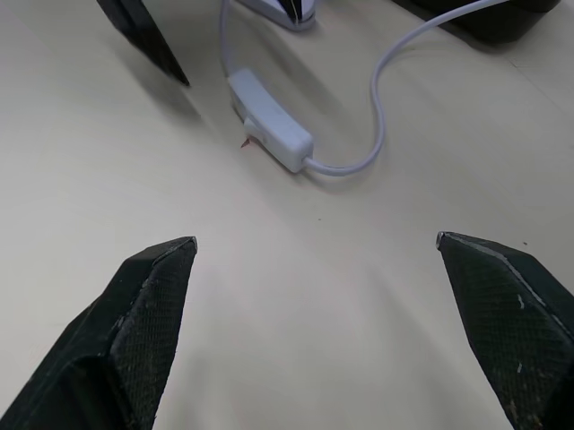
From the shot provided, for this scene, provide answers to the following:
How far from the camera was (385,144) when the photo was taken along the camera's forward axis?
217 millimetres

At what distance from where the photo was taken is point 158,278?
74mm

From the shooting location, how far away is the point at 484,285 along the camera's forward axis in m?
0.079

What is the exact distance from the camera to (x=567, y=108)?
0.879 feet

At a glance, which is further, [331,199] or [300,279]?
[331,199]

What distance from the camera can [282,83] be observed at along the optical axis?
224mm

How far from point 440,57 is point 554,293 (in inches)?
9.80

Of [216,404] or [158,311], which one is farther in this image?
[216,404]

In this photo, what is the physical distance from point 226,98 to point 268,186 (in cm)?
6.2

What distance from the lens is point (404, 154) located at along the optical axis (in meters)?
0.216

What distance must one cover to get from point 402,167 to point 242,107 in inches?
3.94

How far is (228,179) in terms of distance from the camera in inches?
7.39

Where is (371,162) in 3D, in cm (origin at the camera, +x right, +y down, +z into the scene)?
(5.3, -3.1, 20.9)

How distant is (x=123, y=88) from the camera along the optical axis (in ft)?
0.643

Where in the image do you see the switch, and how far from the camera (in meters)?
[269, 132], 0.182 meters

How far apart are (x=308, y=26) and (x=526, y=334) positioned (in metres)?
0.240

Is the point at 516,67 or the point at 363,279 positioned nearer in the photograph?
the point at 363,279

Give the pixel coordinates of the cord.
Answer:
(377, 99)

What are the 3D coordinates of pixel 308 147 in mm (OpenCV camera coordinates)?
(14, -35, 182)
